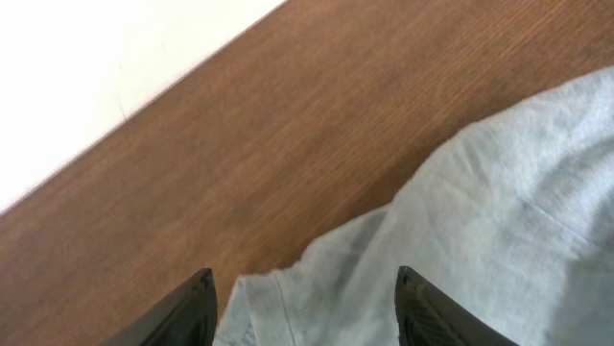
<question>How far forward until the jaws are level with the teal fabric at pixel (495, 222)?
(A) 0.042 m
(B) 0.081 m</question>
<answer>A</answer>
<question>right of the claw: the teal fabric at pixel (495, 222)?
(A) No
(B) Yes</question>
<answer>B</answer>
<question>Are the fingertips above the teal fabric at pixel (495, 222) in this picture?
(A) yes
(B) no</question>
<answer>B</answer>
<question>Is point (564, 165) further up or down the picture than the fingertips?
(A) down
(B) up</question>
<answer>B</answer>
